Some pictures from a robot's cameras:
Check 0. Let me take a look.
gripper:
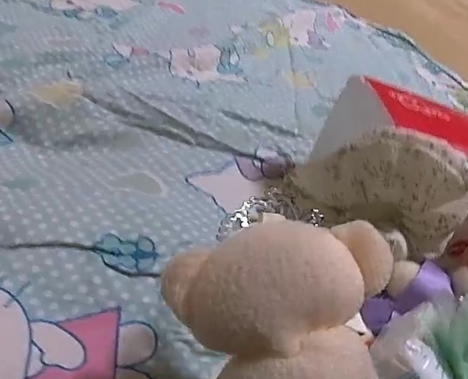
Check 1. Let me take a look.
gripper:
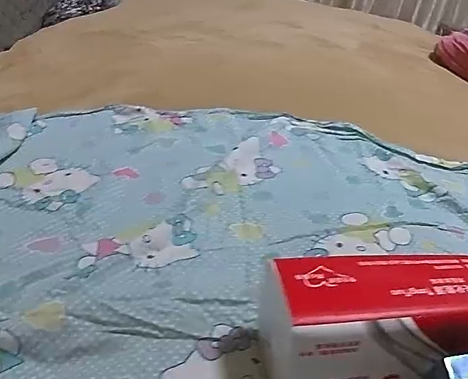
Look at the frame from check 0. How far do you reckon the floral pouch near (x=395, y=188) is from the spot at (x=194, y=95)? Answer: 0.162 meters
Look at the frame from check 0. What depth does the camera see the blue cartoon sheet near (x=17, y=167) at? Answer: 0.207 meters
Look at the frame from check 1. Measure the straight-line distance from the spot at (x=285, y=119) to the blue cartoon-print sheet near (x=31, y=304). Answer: 0.426 meters
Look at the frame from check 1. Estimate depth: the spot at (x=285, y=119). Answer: 0.604 meters
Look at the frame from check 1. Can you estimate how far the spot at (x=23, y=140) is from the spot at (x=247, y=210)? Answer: 0.315 meters
